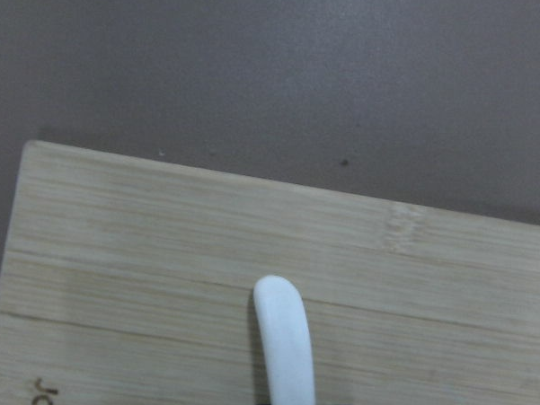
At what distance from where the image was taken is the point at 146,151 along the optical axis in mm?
168

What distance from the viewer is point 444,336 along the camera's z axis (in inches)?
6.17

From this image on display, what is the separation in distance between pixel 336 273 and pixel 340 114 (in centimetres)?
6.6

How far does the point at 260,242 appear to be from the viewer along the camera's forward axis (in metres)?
0.15

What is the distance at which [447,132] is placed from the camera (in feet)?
0.57

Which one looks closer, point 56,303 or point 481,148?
point 56,303

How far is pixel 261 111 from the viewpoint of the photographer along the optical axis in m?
0.17

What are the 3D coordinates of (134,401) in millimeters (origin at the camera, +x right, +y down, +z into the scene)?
(-49, 72, 149)

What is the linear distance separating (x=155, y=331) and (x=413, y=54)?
0.495 ft

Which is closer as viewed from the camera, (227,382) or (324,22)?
(227,382)

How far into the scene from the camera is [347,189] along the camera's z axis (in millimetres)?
171

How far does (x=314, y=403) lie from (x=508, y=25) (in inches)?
6.75

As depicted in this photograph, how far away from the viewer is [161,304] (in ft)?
0.49

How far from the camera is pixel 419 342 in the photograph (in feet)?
0.51

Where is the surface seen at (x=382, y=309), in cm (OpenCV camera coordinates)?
(4.2, 4.0, 15.6)

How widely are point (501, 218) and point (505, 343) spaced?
50mm

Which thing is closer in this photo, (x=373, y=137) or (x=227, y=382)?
(x=227, y=382)

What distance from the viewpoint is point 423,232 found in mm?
157

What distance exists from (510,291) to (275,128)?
111 mm

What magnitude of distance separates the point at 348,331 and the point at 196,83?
4.52 inches

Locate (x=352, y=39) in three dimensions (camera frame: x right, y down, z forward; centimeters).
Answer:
(3.5, -6.8, 17.4)
